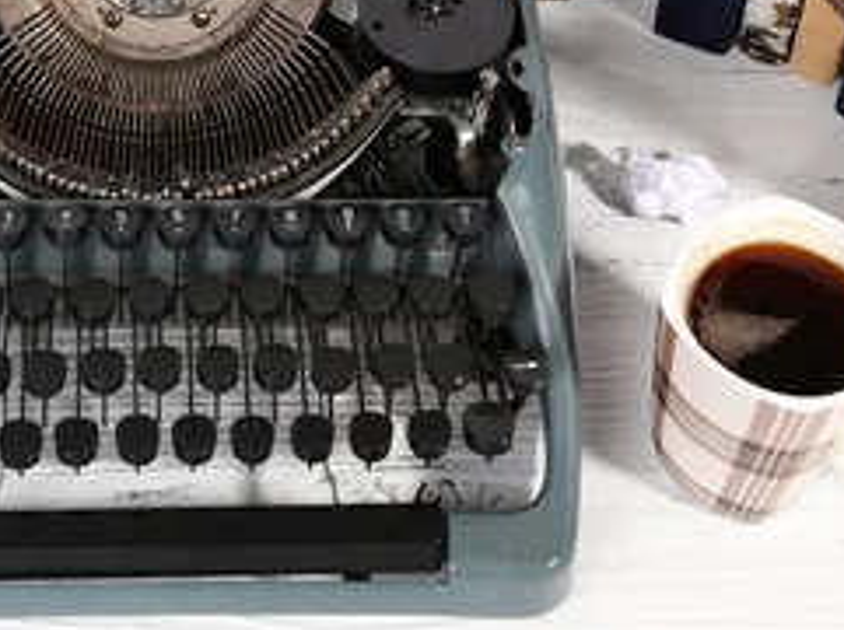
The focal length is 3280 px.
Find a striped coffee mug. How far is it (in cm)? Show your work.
Pixel: (761, 421)
Opposite edges: (779, 509), (786, 201)
Size in the image = √((786 − 779)² + (509 − 201)²) = 308 px
Physical size ≈ 9.8 cm
Distance = focal length × physical size / size in the image = 3280 × 9.8 / 308 = 104.4 cm
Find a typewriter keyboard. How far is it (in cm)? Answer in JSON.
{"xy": [148, 355], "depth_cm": 106.0}
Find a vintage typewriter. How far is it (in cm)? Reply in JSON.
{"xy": [166, 218], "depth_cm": 108.9}
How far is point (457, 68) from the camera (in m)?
1.082
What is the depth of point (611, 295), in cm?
114.5
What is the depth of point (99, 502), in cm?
107.0
